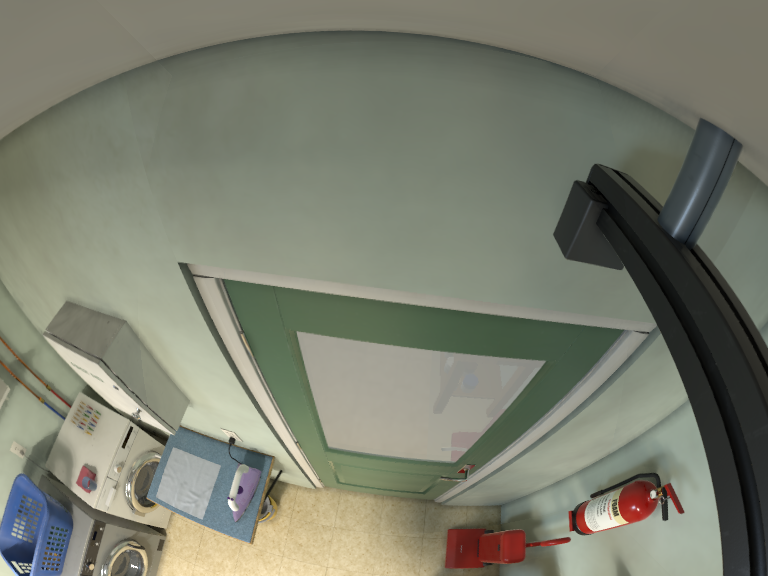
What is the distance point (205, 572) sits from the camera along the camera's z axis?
1.261 m

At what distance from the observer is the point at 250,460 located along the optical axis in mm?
1236

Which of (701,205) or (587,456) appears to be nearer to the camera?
(701,205)

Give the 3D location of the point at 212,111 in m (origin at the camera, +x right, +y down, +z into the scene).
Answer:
(-0.196, -0.202, 0.282)

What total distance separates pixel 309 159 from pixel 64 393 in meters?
2.335

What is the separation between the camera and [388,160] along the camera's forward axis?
0.312m

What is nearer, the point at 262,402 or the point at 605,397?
the point at 605,397

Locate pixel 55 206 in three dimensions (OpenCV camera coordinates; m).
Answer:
(-0.709, -0.176, 0.391)

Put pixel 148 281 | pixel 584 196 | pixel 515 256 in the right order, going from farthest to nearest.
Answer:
pixel 148 281 → pixel 515 256 → pixel 584 196

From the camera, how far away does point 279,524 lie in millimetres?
1647

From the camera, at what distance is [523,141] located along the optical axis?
0.275m

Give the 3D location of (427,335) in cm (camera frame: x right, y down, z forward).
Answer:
(7.9, 8.6, 55.9)

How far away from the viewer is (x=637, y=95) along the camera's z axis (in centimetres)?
18.8

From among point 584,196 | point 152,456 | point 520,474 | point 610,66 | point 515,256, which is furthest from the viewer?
point 152,456

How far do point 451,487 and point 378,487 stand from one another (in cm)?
46.5

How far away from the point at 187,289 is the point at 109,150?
28.9 centimetres

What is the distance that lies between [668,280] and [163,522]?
273.3cm

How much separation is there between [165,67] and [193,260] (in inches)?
12.02

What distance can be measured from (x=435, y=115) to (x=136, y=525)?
2.669 meters

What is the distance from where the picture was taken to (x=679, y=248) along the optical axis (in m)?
0.120

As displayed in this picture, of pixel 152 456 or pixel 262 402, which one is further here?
pixel 152 456

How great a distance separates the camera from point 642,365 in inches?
20.00

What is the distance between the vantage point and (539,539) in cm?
119.2
